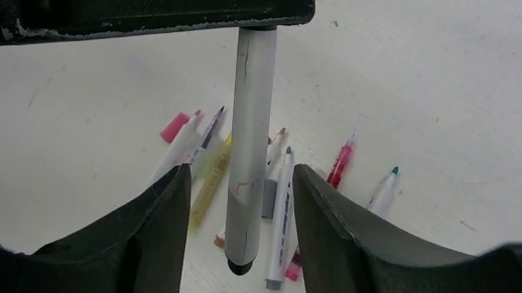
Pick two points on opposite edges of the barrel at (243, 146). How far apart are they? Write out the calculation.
True span: about 1.0 cm
Opposite edges: (232, 146), (264, 148)
Span in the image = sqrt((264 - 232)^2 + (148 - 146)^2) = 32 px
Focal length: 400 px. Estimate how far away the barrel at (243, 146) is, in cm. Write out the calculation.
Distance = focal length * true span / span in the image = 400 * 1.0 / 32 = 12.5 cm
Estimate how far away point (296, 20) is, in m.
0.113
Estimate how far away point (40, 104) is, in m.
0.462
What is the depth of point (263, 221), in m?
0.319
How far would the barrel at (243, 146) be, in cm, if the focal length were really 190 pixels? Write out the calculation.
Distance = focal length * true span / span in the image = 190 * 1.0 / 32 = 5.9 cm
